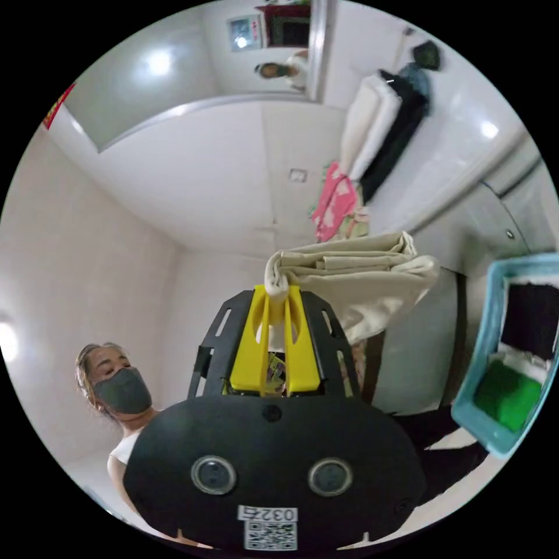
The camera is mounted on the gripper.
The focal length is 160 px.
i need the depth for the spot at [380, 364]
Measure in cm. Reply in plain English. Maybe 41.0cm.
How far back from the lens is the spot at [219, 300]? Measure in cm. Reply in plain English. Roughly 219.5cm from the viewpoint.
Compare the depth of the spot at [212, 341] and the spot at [211, 315]; which is closer to the camera? Reply in plain English. The spot at [212, 341] is closer.
What is the direct line distance between the spot at [237, 425] and the spot at [212, 341]? Measure in cm. Reply in plain English. 4.2cm or so.
the depth at the spot at [260, 409]? Measure in cm. Reply in plain English. Roughly 4.4cm.
